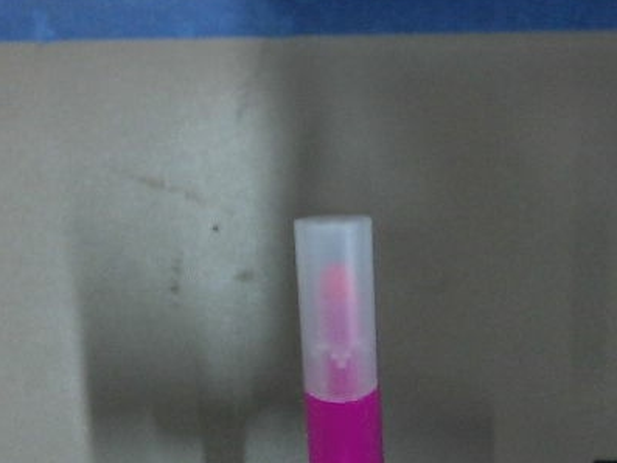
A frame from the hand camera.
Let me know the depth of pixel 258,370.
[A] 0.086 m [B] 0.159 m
B
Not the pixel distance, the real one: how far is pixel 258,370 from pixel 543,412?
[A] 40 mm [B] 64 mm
B
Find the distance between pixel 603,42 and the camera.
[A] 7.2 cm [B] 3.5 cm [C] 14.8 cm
C
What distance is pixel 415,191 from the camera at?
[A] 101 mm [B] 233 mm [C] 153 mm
C
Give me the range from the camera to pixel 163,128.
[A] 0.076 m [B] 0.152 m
B
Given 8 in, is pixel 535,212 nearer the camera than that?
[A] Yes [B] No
A
